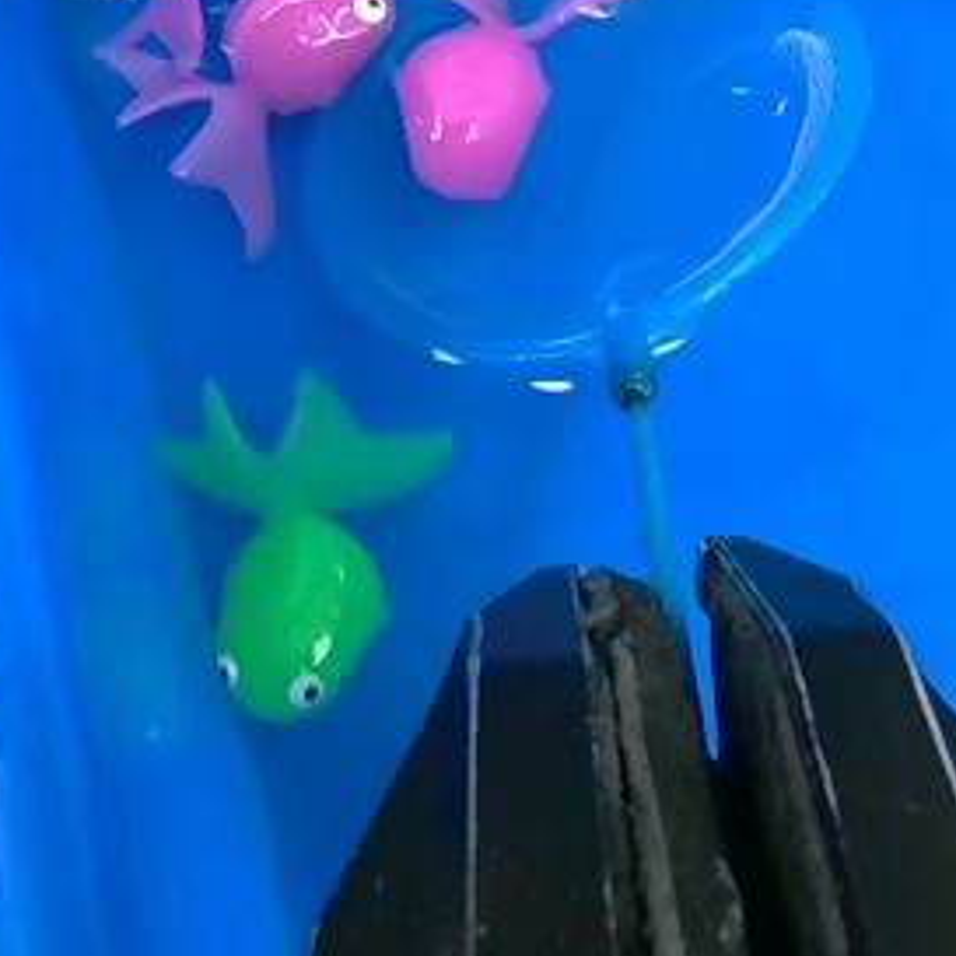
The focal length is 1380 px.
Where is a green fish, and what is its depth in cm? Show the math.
Position in the image: (302, 593)
Opposite edges: (217, 664), (336, 398)
Apparent size = √((336 − 217)² + (664 − 398)²) = 291 px
Actual size ≈ 3.3 cm
Depth = focal length × actual size ÷ apparent size = 1380 × 3.3 ÷ 291 = 15.6 cm
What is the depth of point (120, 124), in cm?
16.8
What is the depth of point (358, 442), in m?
0.157
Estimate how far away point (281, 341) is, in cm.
16.3
